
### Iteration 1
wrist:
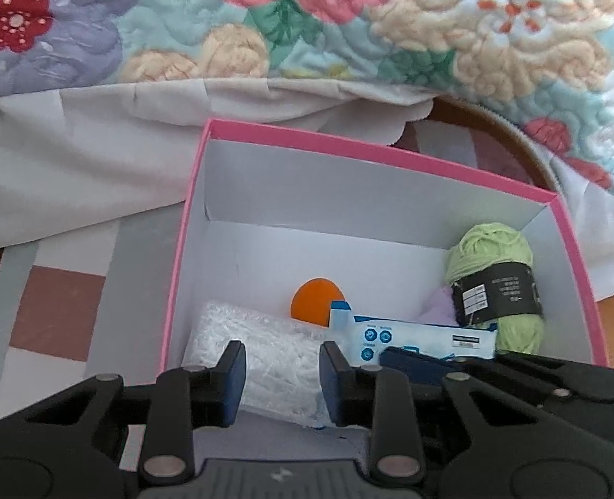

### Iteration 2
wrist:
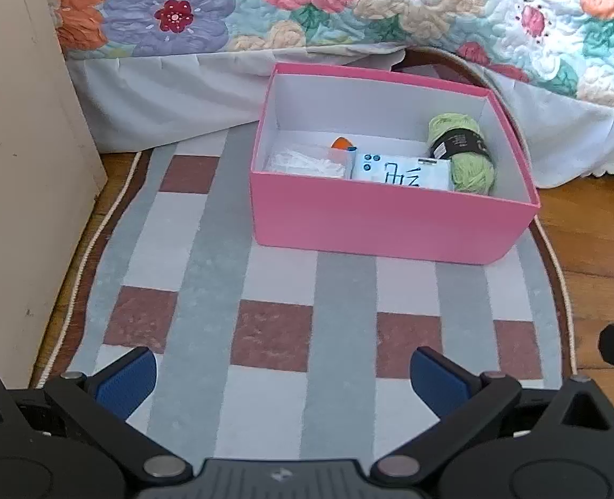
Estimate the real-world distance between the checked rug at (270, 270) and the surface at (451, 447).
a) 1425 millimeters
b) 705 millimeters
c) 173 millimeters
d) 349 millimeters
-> d) 349 millimeters
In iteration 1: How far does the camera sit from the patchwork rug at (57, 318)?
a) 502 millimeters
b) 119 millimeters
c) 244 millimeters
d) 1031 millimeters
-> c) 244 millimeters
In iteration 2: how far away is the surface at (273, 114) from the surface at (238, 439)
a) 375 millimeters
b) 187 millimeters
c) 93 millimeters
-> a) 375 millimeters
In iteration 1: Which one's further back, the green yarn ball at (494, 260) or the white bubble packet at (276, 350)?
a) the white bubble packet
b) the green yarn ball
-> b) the green yarn ball
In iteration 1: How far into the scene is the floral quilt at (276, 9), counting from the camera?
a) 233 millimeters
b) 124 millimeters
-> a) 233 millimeters
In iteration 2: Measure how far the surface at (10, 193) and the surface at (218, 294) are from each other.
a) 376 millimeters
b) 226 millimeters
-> b) 226 millimeters
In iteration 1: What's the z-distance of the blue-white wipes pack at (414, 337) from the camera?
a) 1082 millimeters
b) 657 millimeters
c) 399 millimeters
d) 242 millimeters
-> d) 242 millimeters
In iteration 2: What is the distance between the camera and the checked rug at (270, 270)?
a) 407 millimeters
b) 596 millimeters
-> a) 407 millimeters
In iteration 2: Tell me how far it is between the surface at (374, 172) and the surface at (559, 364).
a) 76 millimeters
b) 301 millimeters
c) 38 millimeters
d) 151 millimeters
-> b) 301 millimeters
